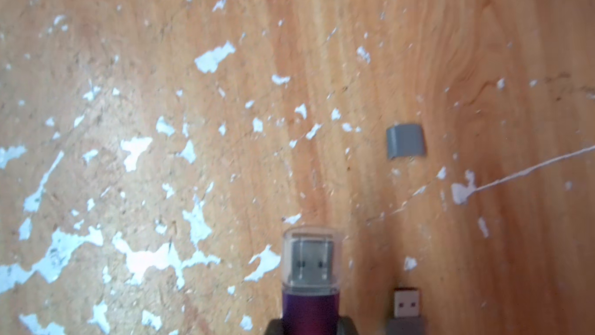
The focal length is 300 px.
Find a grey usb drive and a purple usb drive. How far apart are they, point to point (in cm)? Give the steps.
Grey usb drive: at (405, 328), depth: about 14.7 cm
Purple usb drive: at (306, 315), depth: about 9.1 cm
Offset in the image plane: about 5.8 cm
Depth offset = 14.7 - 9.1 = 5.6 cm
Total distance = sqrt(offset in the image plane^2 + depth offset^2) = sqrt(5.8^2 + 5.6^2) = 8.1 cm
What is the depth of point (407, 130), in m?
0.148
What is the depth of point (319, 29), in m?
0.153
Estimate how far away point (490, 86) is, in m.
0.160
